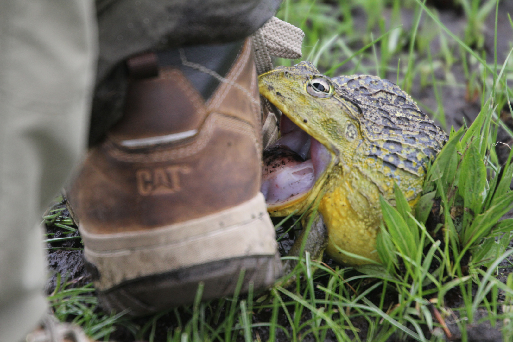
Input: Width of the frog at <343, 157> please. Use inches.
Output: 3.9
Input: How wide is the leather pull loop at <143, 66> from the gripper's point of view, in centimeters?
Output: 1.3
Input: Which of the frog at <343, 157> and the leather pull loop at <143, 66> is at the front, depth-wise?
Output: leather pull loop
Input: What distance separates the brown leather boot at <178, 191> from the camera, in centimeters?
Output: 28.8
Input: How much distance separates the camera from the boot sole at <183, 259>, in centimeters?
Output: 28.6
